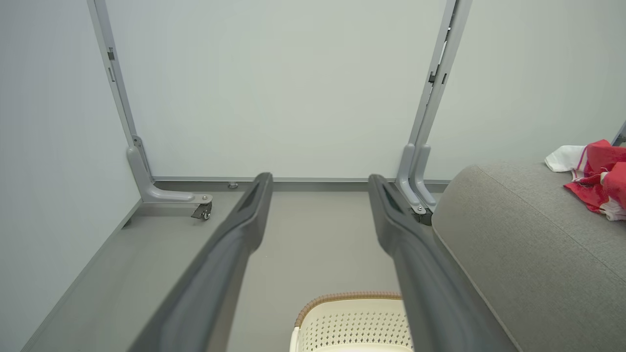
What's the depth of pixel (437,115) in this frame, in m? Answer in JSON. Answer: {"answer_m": 0.869}
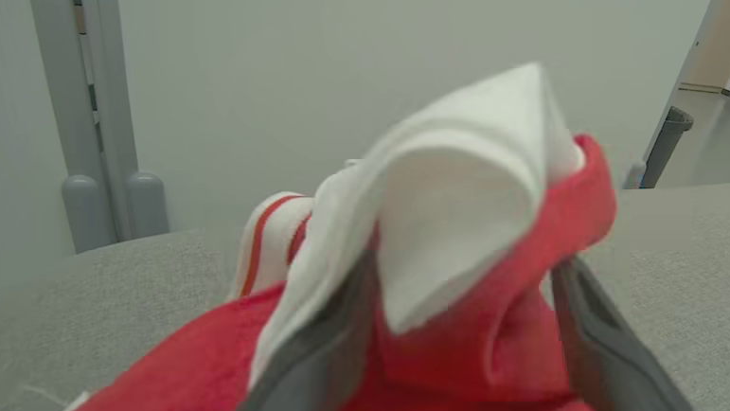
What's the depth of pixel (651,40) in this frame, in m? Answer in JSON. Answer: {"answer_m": 0.807}
